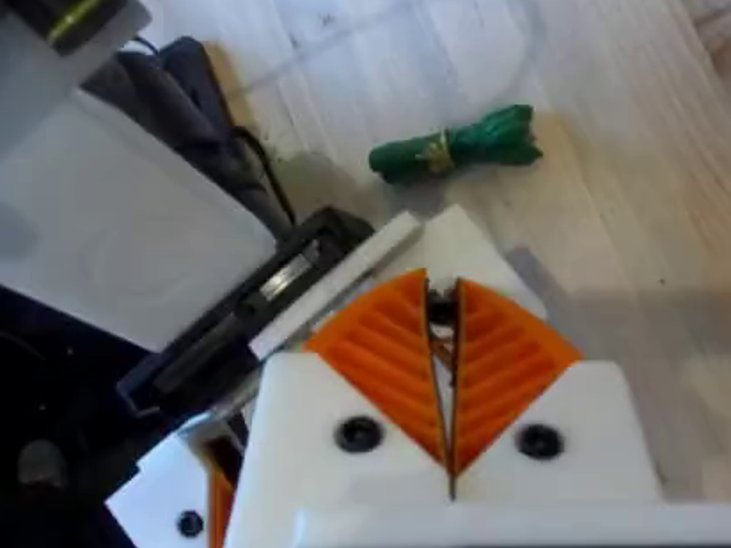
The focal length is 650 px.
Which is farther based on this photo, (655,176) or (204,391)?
(655,176)

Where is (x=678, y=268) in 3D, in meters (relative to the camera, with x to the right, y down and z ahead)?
(0.181, -0.003, 0.359)

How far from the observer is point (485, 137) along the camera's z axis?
1.211ft

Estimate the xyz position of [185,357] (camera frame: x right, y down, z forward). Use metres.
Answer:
(-0.061, 0.029, 0.233)

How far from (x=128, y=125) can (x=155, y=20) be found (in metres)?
0.34

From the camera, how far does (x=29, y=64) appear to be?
146 mm

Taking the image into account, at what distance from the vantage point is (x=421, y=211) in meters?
0.41

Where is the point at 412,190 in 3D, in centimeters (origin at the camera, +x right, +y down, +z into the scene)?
(3.0, -5.3, 41.3)

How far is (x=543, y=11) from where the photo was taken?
0.39m

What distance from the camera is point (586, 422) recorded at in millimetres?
140

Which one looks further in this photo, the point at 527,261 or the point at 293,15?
the point at 293,15

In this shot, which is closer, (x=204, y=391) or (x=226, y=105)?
(x=204, y=391)

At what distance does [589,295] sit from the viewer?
376 mm

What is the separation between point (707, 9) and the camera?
35.4 cm

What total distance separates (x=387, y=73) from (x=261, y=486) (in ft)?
1.10

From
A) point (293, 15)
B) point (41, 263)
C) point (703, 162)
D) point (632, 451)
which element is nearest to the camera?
point (632, 451)

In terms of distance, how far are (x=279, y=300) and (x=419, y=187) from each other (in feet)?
0.68

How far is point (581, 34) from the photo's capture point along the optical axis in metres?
0.38

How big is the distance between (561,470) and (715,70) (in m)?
0.32

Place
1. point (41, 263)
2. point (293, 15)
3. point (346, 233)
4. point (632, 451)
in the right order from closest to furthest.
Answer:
point (632, 451) → point (41, 263) → point (346, 233) → point (293, 15)

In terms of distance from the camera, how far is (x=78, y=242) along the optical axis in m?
0.19

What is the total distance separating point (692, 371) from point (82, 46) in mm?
342

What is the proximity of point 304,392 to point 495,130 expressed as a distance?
0.819 feet
